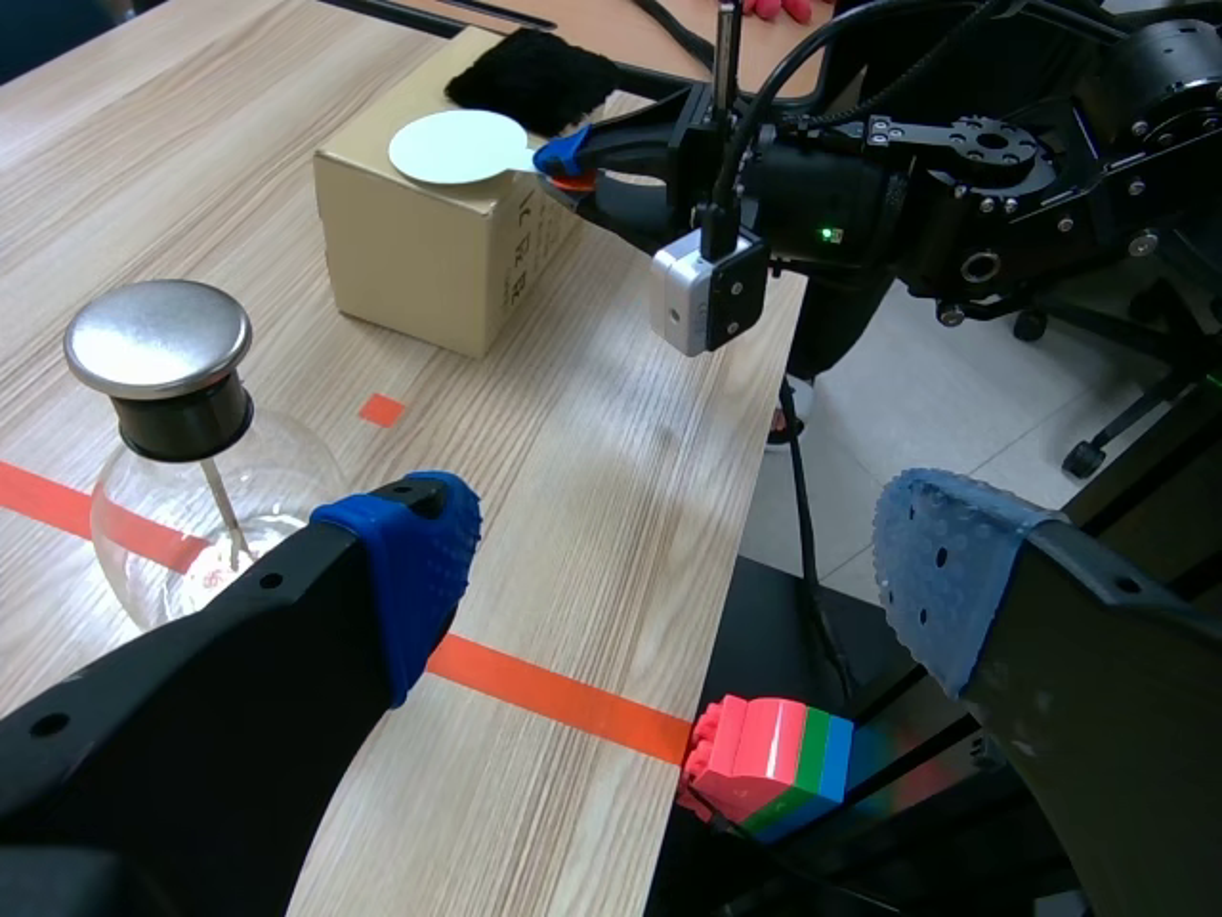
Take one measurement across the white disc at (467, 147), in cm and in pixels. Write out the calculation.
Actual size ≈ 7.0 cm
Edges: (390, 147), (526, 147)
Size in the image = 526 - 390 = 136 px
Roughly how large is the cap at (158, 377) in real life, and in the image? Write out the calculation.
Actual size ≈ 5.6 cm
Edges: (156, 281), (160, 459)
Size in the image = √((160 - 156)² + (459 - 281)²) = 178 px
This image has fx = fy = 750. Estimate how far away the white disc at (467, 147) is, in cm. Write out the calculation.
Depth = focal length · actual size / size in the image = 750 · 7.0 / 136 = 38.6 cm
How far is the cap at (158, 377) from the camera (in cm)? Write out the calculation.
Depth = focal length · actual size / size in the image = 750 · 5.6 / 178 = 23.6 cm
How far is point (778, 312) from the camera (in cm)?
51.3
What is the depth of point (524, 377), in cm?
44.2
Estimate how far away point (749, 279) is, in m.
0.287
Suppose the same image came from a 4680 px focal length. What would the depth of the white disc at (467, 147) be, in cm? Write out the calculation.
Depth = focal length · actual size / size in the image = 4680 · 7.0 / 136 = 240.9 cm
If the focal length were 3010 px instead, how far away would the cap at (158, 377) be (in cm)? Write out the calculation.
Depth = focal length · actual size / size in the image = 3010 · 5.6 / 178 = 94.7 cm
